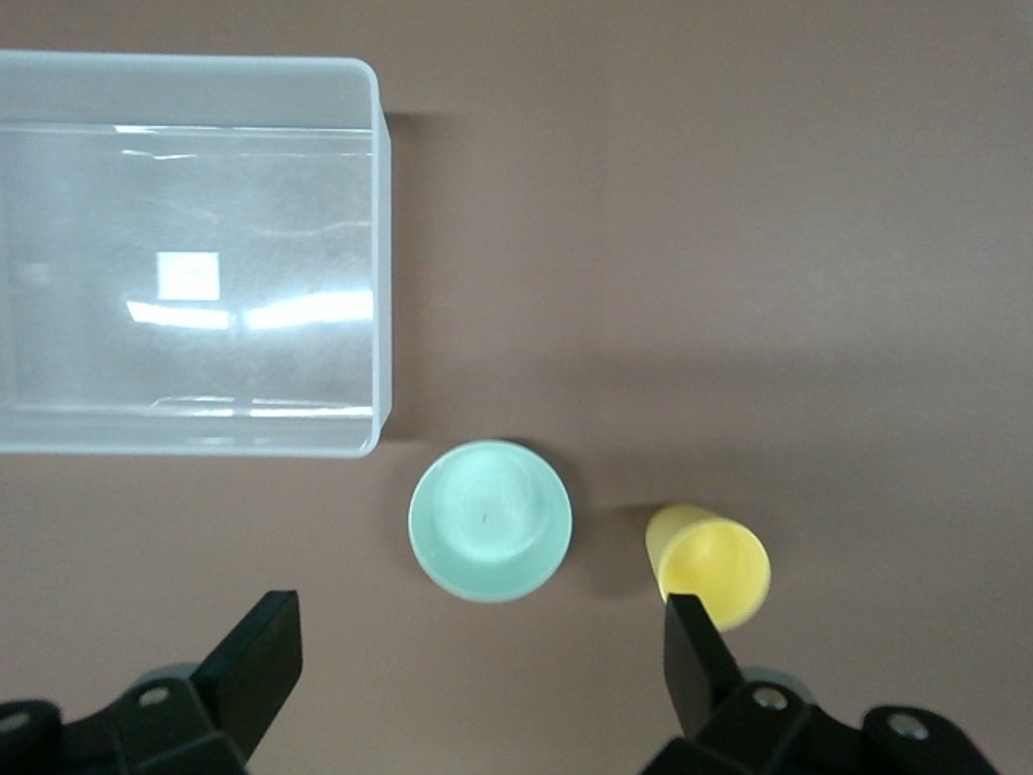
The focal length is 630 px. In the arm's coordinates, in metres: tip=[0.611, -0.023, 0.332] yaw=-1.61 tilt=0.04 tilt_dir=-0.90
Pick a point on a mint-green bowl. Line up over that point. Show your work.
Mint-green bowl: at (489, 509)
Going straight down, the gripper lands at: (496, 449)
Gap right in the picture ≈ -0.006 m
Gap up in the picture ≈ -0.049 m
Picture right, in the arm's axes = (cos(yaw), sin(yaw)) = (cos(-1.61), sin(-1.61)) = (-0.039, -0.999)
Picture up, in the arm's axes = (-sin(yaw), cos(yaw)) = (0.999, -0.039)
Move = gap right · picture right + gap up · picture up = -0.006 · (-0.039, -0.999) + (-0.049) · (0.999, -0.039) = (-0.049, 0.008) m
Target = tip + move = (0.611, -0.023) + (-0.049, 0.008) = (0.562, -0.015) m
Distance to move = √((-0.049)² + 0.008²) = 0.050 m
Lined up already (within 0.02 m)? 0.050 ≥ 0.02, so no
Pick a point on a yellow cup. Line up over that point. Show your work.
Yellow cup: at (704, 556)
Going straight down, the gripper lands at: (496, 449)
Gap right in the picture ≈ 0.163 m
Gap up in the picture ≈ -0.089 m
Picture right, in the arm's axes = (cos(yaw), sin(yaw)) = (cos(-1.61), sin(-1.61)) = (-0.039, -0.999)
Picture up, in the arm's axes = (-sin(yaw), cos(yaw)) = (0.999, -0.039)
Move = gap right · picture right + gap up · picture up = 0.163 · (-0.039, -0.999) + (-0.089) · (0.999, -0.039) = (-0.095, -0.159) m
Target = tip + move = (0.611, -0.023) + (-0.095, -0.159) = (0.516, -0.182) m
Distance to move = √((-0.095)² + (-0.159)²) = 0.185 m
Lined up already (within 0.02 m)? 0.185 ≥ 0.02, so no
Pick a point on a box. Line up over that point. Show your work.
Box: at (196, 202)
Going straight down, the gripper lands at: (496, 449)
Gap right in the picture ≈ -0.223 m
Gap up in the picture ≈ 0.193 m
Picture right, in the arm's axes = (cos(yaw), sin(yaw)) = (cos(-1.61), sin(-1.61)) = (-0.039, -0.999)
Picture up, in the arm's axes = (-sin(yaw), cos(yaw)) = (0.999, -0.039)
Move = gap right · picture right + gap up · picture up = -0.223 · (-0.039, -0.999) + 0.193 · (0.999, -0.039) = (0.202, 0.215) m
Target = tip + move = (0.611, -0.023) + (0.202, 0.215) = (0.813, 0.192) m
Distance to move = √(0.202² + 0.215²) = 0.295 m
Lined up already (within 0.02 m)? 0.295 ≥ 0.02, so no
